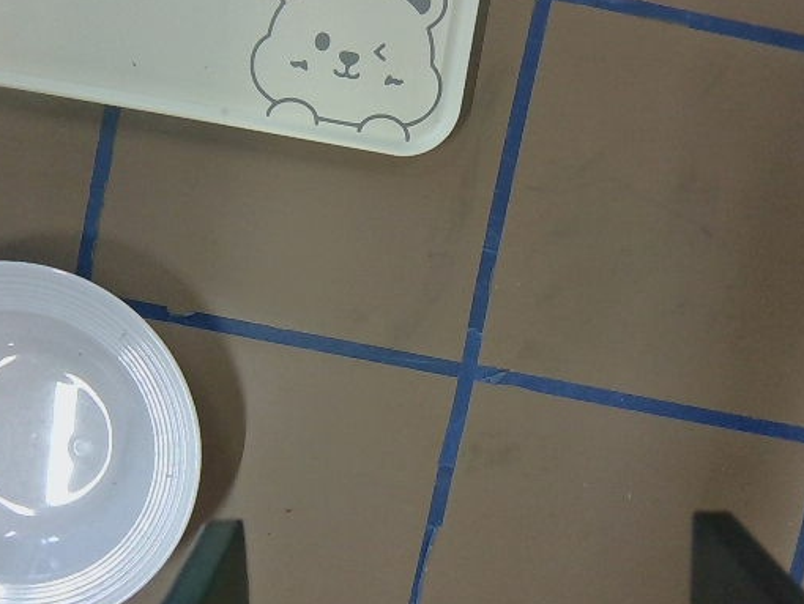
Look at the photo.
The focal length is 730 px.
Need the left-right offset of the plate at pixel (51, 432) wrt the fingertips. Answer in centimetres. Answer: Estimate: 23.5 centimetres left.
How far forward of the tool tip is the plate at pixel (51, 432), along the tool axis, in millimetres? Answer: 286 millimetres more.
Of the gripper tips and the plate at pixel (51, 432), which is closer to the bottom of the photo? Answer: The gripper tips are closer to the bottom edge than the plate at pixel (51, 432).
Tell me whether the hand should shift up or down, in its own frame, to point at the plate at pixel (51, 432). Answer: Move down.
